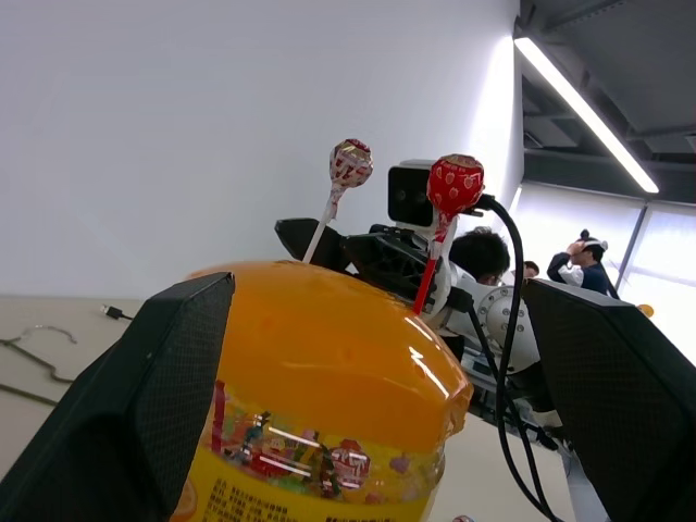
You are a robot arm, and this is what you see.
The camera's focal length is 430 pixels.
- is the point at (x=307, y=452) further away than 6 cm from cam
Reply YES or NO.
- YES
- How far is it from the point at (x=431, y=498) over to the point at (x=568, y=308)?
- ~11.8 cm
- How far does the point at (x=486, y=342) lie from the point of view of this shot?
- ~37.2 cm
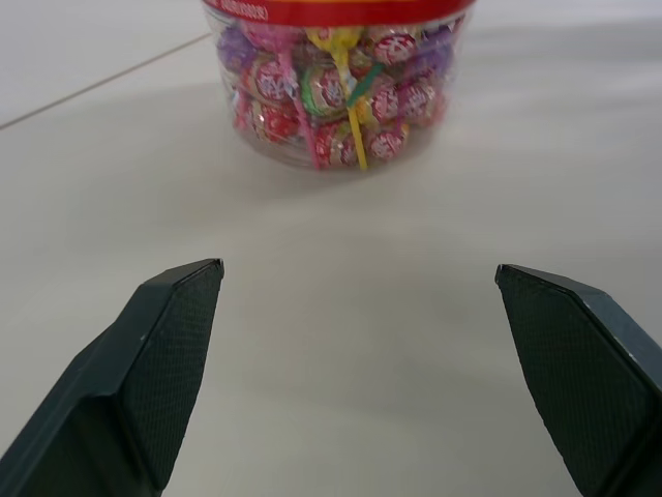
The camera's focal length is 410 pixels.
- is the point at (x=564, y=359) further away than 5.8 cm from cam
Reply YES or NO.
- YES
- How far is it from the point at (x=404, y=133) over to the point at (x=564, y=359)?
- ~17.3 cm
- How far does the point at (x=336, y=49) lie from the point of view of this shot?
- ~18.0 cm
